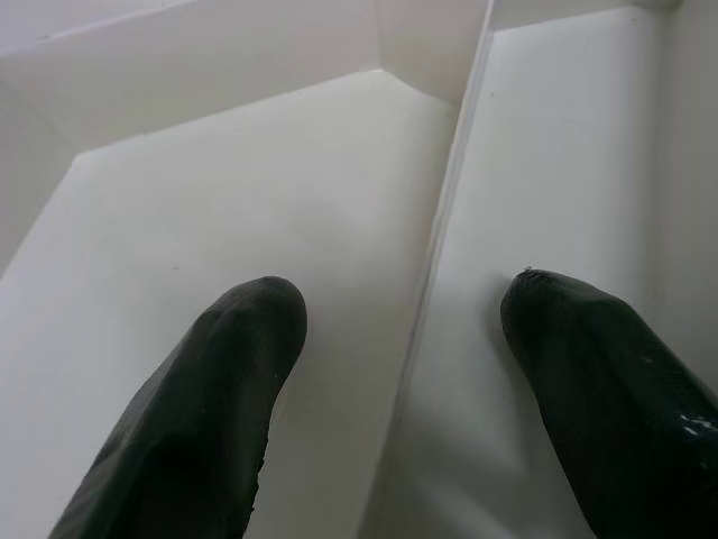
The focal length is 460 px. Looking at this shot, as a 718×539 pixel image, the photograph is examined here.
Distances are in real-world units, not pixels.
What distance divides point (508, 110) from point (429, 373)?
0.09 m

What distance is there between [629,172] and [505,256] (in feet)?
0.14

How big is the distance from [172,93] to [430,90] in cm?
10.2

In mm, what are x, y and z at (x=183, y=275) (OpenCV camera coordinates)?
(-56, 2, 140)

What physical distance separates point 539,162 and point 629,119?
3.1 cm

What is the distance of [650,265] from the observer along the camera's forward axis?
0.10m

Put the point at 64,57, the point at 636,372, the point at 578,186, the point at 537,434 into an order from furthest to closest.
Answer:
the point at 64,57 > the point at 578,186 > the point at 537,434 > the point at 636,372

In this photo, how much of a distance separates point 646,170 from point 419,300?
0.07 m

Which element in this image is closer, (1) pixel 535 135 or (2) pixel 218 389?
(2) pixel 218 389

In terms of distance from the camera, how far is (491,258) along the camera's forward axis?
0.11 meters

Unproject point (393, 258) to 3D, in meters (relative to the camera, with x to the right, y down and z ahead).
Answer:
(0.007, -0.003, 0.120)

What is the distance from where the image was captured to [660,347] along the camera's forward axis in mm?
65

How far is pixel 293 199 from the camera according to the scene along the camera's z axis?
5.82 inches

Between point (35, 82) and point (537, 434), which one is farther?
point (35, 82)

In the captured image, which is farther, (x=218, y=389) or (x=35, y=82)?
(x=35, y=82)

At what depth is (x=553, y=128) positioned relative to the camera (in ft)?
0.44

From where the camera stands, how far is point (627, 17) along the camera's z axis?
5.90 inches

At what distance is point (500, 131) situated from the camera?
0.14 metres

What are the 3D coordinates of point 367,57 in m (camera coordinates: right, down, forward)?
(0.001, -0.078, 0.168)

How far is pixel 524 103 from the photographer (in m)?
0.14

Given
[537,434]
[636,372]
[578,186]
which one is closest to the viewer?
[636,372]

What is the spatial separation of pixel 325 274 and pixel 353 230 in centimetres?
1.7

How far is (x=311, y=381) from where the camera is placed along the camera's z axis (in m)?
0.10
